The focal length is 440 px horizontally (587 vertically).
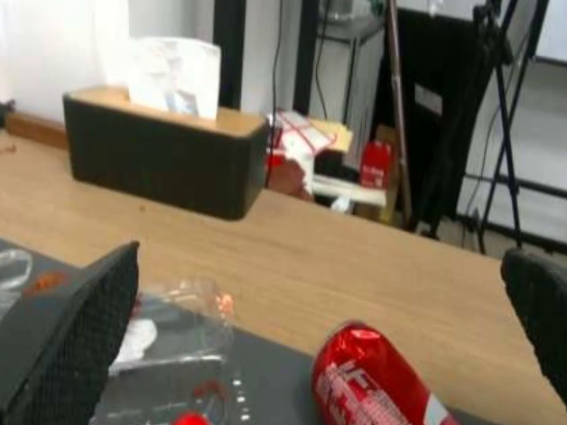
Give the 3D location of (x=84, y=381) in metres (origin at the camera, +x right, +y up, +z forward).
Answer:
(-0.041, -0.026, 0.089)

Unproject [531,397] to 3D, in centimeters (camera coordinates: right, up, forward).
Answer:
(19.8, -11.2, 34.5)

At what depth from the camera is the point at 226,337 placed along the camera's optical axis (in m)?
0.33

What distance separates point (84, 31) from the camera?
0.57m

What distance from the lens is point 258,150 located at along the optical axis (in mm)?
531

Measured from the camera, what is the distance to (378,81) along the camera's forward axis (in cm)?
248.4

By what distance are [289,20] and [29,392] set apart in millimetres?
1072

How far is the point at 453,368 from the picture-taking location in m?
0.36

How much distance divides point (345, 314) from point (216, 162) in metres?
0.20

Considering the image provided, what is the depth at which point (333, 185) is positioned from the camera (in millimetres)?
1038

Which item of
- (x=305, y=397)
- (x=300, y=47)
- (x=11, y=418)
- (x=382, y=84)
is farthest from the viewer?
(x=382, y=84)

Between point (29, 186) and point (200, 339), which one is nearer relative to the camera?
point (200, 339)

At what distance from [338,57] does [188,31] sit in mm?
872

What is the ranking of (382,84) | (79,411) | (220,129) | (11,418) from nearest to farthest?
(11,418)
(79,411)
(220,129)
(382,84)

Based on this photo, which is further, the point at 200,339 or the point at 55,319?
the point at 200,339

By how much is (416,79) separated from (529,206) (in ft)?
2.69

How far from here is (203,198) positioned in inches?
20.06

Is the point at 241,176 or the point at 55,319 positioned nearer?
the point at 55,319

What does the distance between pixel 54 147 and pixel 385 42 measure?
2.08m

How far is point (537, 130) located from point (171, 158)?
232.1cm

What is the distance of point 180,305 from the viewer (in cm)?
36.1

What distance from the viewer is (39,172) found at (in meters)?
0.55

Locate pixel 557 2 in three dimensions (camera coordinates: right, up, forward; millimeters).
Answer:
(1181, 680, 1909)
